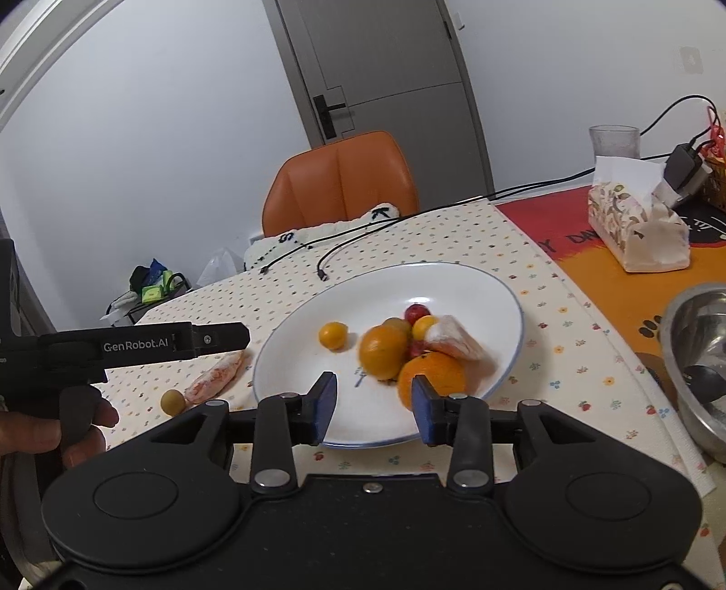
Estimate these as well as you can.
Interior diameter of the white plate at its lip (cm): 19.4 cm
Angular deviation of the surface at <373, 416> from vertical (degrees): 89 deg
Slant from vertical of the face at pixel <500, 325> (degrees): 47 deg
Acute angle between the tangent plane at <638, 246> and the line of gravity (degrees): 8 deg
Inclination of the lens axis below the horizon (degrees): 28 deg
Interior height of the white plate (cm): 3.3 cm
